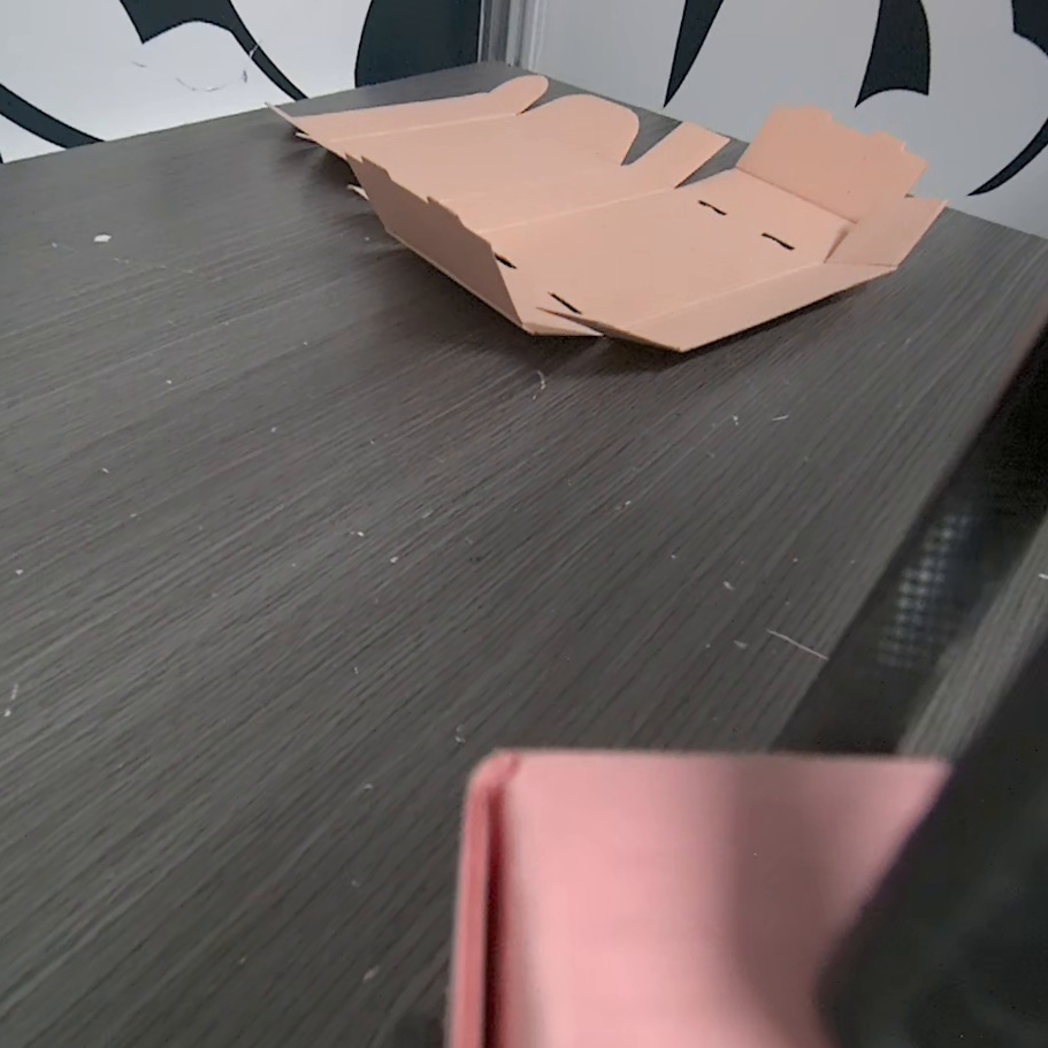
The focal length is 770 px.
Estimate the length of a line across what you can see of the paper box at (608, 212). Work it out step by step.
True size ≈ 25.2 cm
Endpoints: (359, 183), (909, 249)
Size in pixels = √((909 - 359)² + (249 - 183)²) = 554 px
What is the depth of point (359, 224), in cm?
37.3
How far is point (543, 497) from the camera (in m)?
0.243
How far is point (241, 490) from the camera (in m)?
0.236
